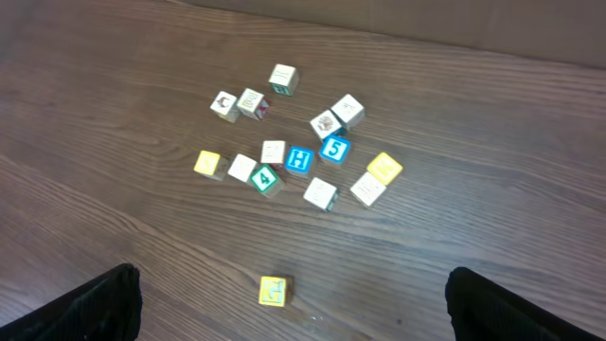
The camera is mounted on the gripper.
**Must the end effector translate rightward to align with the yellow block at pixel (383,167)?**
yes

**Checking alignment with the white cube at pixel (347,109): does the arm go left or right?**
right

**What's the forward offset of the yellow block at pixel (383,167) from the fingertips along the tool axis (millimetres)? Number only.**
254

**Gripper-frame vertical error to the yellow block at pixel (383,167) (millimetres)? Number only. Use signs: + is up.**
-75

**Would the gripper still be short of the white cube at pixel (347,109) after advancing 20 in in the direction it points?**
no

